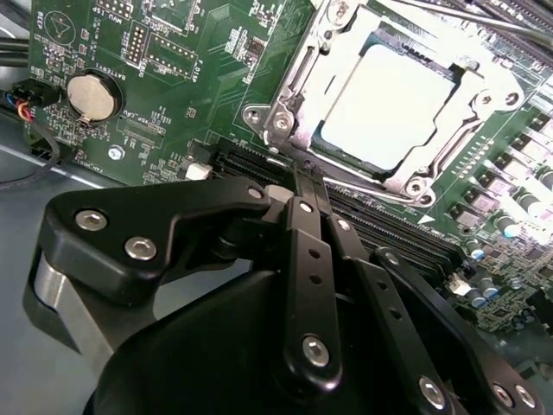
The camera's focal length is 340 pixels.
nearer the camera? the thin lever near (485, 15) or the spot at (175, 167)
The thin lever near (485, 15).
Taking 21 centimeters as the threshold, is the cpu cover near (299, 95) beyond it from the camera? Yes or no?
No.
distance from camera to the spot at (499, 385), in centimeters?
Roughly 7.9 centimeters.
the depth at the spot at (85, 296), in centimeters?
Roughly 6.8 centimeters.
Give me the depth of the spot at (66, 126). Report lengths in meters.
Roughly 0.160 meters.
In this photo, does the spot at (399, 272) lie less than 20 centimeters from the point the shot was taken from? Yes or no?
Yes.
